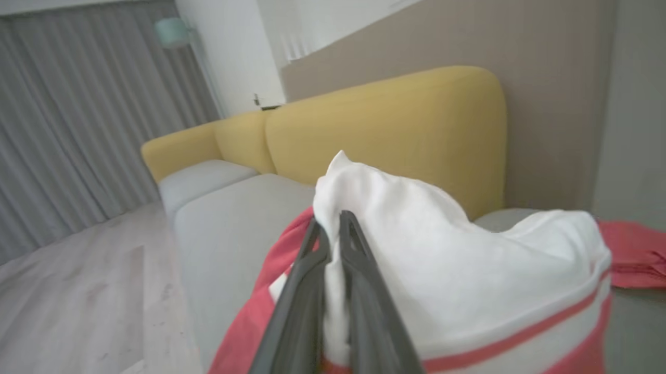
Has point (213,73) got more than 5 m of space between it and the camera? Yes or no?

no

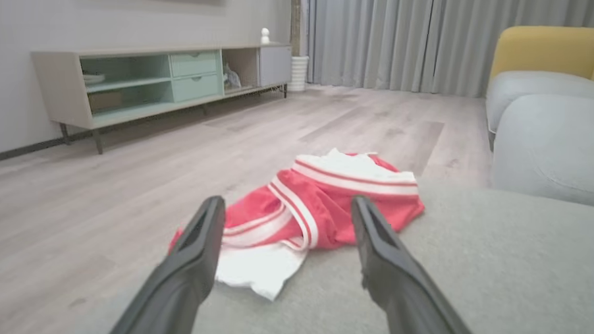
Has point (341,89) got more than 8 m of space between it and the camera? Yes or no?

no

